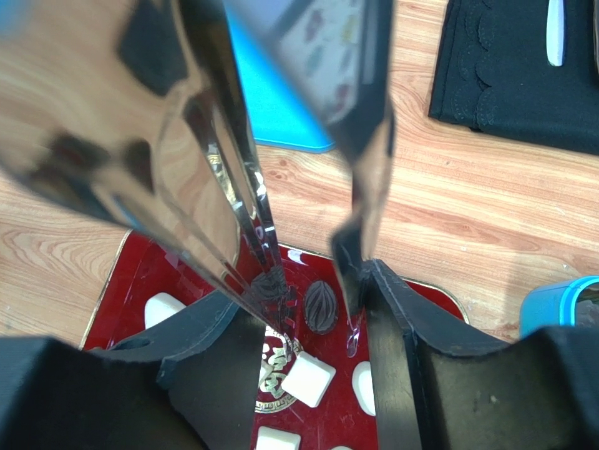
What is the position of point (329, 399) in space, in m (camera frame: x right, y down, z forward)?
(0.020, 0.113, 0.260)

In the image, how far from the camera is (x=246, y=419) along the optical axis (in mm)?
101

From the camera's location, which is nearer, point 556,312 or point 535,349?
point 535,349

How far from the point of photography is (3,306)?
0.301 m

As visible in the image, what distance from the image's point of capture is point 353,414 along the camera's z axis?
10.11 inches

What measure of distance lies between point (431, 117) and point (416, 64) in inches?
1.91

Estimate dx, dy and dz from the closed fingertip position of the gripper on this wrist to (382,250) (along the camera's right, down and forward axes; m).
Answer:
(0.053, 0.001, 0.134)

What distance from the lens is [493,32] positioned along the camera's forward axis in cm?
30.5

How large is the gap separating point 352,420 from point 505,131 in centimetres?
22.6

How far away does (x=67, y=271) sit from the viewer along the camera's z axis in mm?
303

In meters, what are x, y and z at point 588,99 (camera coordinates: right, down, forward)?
(0.210, -0.091, 0.281)

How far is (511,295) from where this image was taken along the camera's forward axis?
0.267 metres

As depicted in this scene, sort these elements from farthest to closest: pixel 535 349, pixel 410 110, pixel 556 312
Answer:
pixel 410 110 → pixel 556 312 → pixel 535 349

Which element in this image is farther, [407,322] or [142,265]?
[142,265]

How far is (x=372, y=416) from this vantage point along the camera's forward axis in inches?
10.03

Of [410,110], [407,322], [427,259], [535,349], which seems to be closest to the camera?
[535,349]

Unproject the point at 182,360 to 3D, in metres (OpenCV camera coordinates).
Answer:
(-0.016, 0.019, 0.057)

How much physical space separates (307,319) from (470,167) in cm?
16.2

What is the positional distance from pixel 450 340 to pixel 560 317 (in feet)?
0.602

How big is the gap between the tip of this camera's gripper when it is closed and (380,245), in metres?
0.144

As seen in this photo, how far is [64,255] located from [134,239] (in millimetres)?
63

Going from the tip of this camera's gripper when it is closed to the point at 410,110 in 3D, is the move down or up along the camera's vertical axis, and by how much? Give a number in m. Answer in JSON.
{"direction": "up", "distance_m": 0.105}

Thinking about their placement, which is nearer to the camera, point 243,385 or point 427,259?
point 243,385

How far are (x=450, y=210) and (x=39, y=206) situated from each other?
312 mm

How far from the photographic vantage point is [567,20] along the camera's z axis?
30.4cm

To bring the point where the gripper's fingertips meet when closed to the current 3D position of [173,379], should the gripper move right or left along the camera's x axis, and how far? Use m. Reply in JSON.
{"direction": "left", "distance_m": 0.022}

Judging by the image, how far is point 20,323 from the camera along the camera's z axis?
0.974 feet
